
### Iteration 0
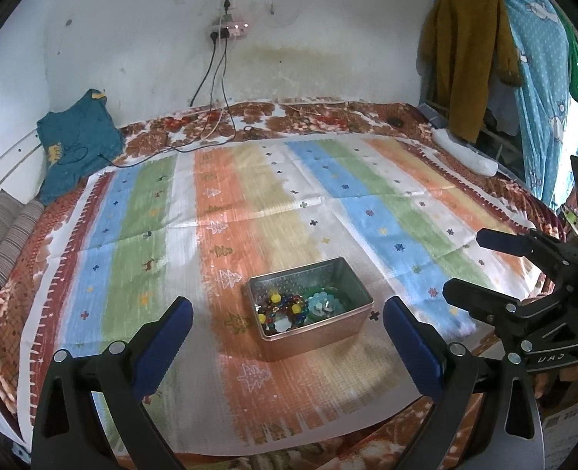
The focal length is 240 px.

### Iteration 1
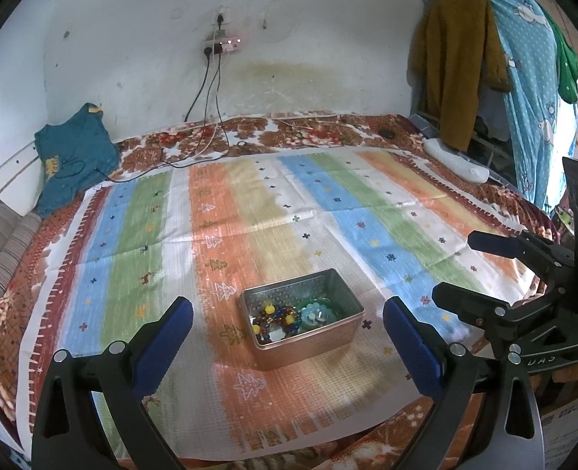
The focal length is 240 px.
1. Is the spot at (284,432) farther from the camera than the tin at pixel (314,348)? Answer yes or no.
no
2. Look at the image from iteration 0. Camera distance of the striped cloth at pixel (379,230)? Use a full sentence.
The striped cloth at pixel (379,230) is at a depth of 0.480m.
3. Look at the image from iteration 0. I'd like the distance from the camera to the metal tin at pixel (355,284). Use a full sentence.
Seen from the camera, the metal tin at pixel (355,284) lies at a depth of 0.304m.
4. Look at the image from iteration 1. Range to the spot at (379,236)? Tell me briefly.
The camera is separated from the spot at (379,236) by 0.512m.
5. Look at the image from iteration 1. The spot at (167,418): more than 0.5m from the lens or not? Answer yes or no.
no
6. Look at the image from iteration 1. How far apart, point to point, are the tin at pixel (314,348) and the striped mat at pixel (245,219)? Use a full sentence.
From the tin at pixel (314,348) to the striped mat at pixel (245,219) it is 0.340m.
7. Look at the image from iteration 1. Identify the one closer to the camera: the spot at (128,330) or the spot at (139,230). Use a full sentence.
Of the two, the spot at (128,330) and the spot at (139,230), the one nearest the camera is the spot at (128,330).
